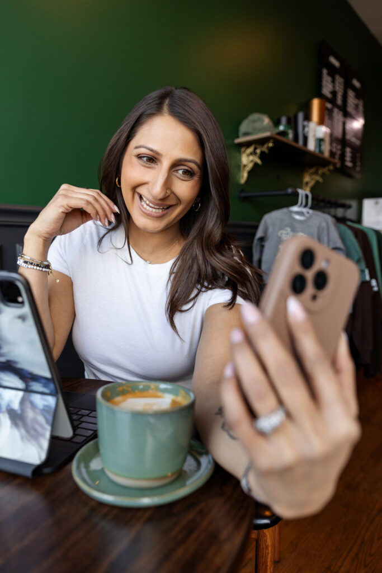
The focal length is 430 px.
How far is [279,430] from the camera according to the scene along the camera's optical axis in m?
0.40

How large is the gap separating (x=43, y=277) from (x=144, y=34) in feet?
4.88

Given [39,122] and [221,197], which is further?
[39,122]

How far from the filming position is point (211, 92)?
2.55 m

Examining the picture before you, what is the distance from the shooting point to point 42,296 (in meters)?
1.14

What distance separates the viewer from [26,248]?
1.17 meters

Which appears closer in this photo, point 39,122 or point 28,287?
point 28,287

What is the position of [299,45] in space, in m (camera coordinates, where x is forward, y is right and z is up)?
(3.38, 0.84, 1.88)

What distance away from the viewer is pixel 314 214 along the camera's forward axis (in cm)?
263

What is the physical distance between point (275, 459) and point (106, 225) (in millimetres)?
1002

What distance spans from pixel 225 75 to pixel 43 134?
1.42 m

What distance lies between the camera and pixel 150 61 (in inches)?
82.7

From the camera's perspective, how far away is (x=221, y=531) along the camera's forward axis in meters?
0.49

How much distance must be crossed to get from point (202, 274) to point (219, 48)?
6.35ft

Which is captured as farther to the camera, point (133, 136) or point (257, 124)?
point (257, 124)

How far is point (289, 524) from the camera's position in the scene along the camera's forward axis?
174 centimetres

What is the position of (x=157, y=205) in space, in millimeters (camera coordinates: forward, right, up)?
(1245, -96, 232)

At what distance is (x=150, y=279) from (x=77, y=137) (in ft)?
2.92

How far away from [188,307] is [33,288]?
0.41 meters

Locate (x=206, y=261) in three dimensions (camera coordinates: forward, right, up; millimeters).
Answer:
(1245, 43, 71)

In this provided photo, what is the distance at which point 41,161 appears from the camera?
1.70 m

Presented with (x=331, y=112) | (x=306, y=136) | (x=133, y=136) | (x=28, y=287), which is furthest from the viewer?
(x=331, y=112)

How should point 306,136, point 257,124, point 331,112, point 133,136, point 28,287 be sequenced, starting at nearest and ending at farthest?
1. point 28,287
2. point 133,136
3. point 257,124
4. point 306,136
5. point 331,112
